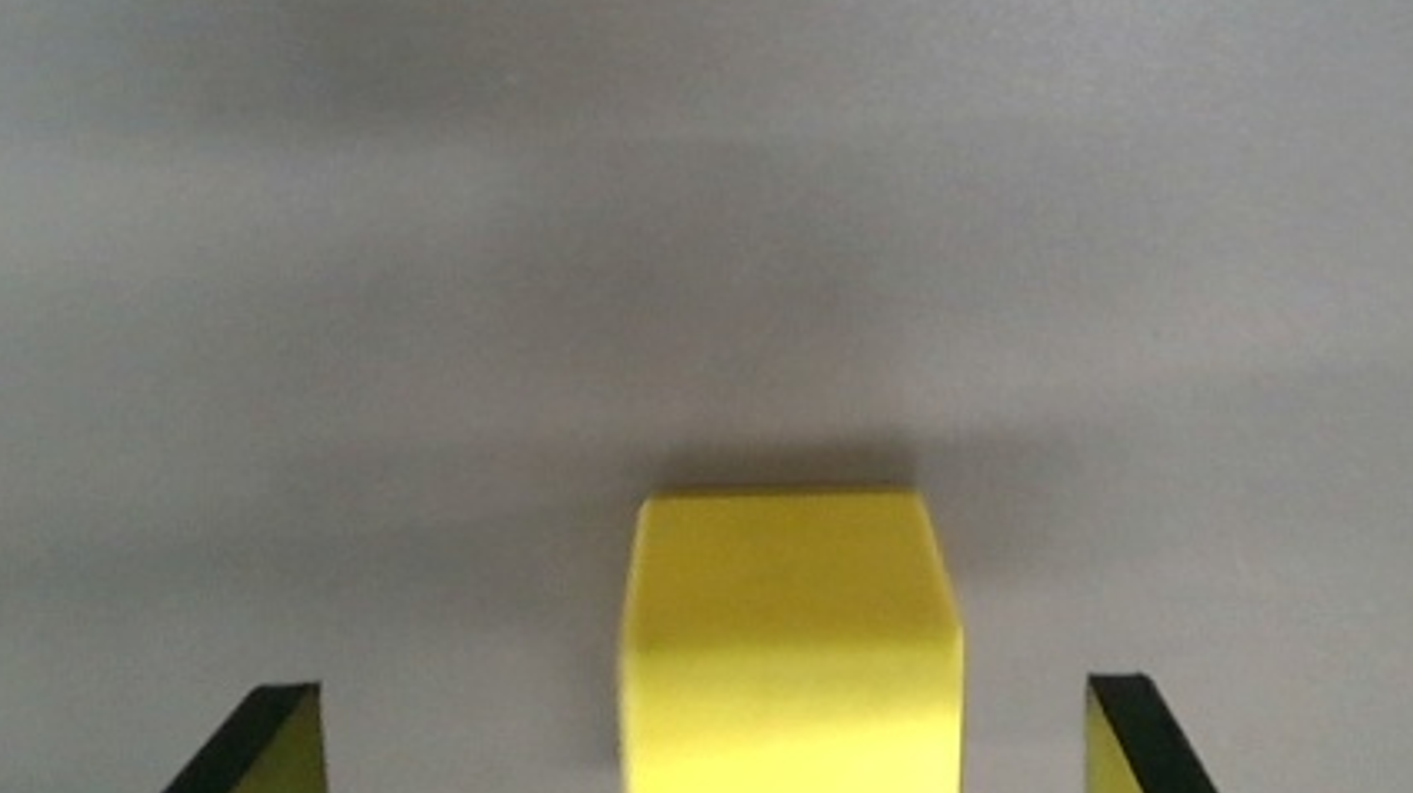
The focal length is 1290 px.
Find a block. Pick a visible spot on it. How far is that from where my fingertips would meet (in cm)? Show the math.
Where the fingertips would meet: at (706, 701), depth ≈ 16.4 cm
Block: at (791, 694), depth ≈ 18.2 cm
Ahead = object depth − fingertip depth = 18.2 − 16.4 = 1.8 cm
Right of the fingertips ≈ 1.1 cm
Down from the fingertips ≈ 0.6 cm
Distance = √(ahead² + right² + down²) = √(1.8² + 1.1² + 0.6²) = 2.2 cm
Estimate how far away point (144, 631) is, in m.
0.229
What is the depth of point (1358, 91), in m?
0.214
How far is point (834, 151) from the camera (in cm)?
21.3
